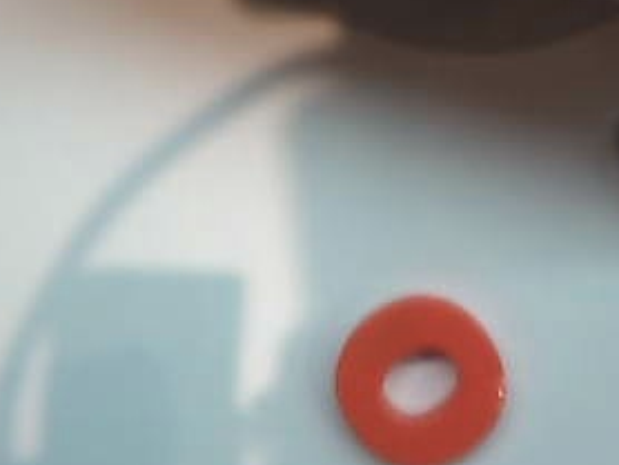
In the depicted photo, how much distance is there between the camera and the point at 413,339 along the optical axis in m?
0.150

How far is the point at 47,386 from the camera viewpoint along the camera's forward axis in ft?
0.533

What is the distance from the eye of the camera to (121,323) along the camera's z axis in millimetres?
161

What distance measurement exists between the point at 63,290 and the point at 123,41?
0.041 metres

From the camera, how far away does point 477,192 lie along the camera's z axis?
15.2 centimetres

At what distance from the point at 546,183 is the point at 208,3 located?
5.9 cm

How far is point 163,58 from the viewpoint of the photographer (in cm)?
15.9

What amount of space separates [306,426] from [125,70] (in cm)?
6.2

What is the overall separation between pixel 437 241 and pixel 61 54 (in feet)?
0.219

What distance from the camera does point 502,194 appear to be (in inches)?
5.98

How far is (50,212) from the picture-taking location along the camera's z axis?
0.162 meters

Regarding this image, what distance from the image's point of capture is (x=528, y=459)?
0.498 feet

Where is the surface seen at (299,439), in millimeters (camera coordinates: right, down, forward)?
(-1, 32, 157)

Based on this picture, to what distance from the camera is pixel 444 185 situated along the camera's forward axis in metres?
0.153

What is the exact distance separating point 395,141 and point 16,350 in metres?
0.068

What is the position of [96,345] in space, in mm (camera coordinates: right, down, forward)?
(-33, 18, 161)

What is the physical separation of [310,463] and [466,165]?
0.051 meters

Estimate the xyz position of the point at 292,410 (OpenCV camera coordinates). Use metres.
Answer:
(-0.003, 0.027, 0.157)
